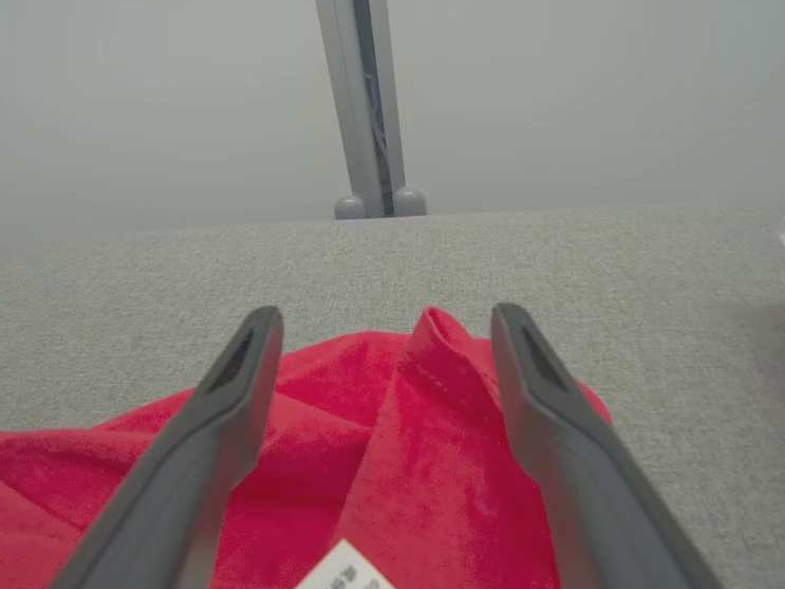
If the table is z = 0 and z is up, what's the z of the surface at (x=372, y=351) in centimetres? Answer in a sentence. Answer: It's 4.4 cm up.
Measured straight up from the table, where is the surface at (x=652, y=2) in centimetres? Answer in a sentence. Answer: Its height is 7.3 cm.
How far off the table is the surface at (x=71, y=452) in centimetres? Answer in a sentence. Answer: Its height is 3.3 cm.
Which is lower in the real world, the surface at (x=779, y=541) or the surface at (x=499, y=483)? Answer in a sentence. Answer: It's the surface at (x=779, y=541).
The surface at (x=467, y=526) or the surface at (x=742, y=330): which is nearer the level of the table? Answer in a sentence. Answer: It's the surface at (x=742, y=330).
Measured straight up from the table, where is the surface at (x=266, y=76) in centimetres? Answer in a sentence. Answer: Its height is 3.1 cm.
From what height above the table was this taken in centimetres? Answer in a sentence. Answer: The camera is at 16.0 cm.
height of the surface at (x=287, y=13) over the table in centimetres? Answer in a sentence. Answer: It's 9.2 cm up.
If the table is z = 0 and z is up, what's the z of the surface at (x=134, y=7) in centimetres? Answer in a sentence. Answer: Its height is 11.3 cm.
